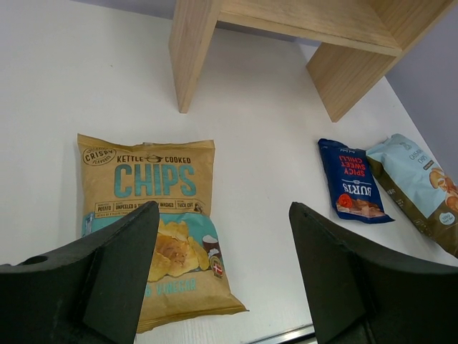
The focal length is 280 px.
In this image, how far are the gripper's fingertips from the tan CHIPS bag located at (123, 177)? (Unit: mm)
~267mm

